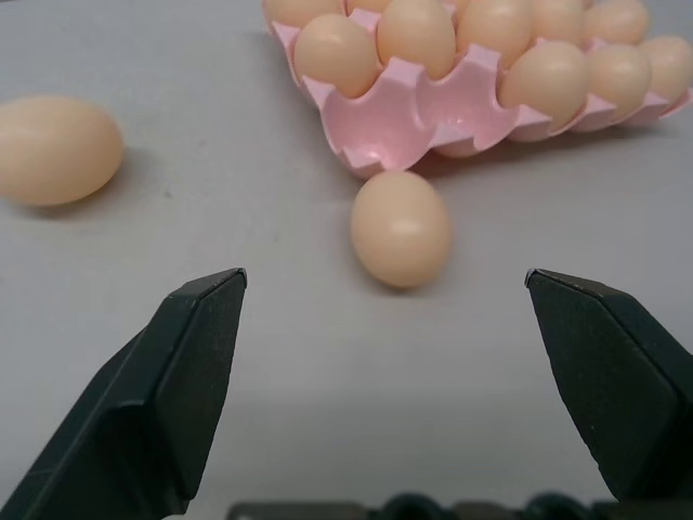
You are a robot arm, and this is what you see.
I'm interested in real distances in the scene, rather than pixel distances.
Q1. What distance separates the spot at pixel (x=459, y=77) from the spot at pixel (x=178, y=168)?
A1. 14.1 cm

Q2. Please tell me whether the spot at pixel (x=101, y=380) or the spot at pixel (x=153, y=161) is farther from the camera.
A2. The spot at pixel (x=153, y=161)

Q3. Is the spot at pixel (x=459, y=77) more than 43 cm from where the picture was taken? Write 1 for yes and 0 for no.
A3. 0

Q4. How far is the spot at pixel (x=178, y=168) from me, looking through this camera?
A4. 18.4 cm

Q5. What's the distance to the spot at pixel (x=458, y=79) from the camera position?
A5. 21.0 cm

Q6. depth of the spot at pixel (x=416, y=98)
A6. 19.8 cm

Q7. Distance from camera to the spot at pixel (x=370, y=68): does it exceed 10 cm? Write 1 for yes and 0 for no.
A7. 1

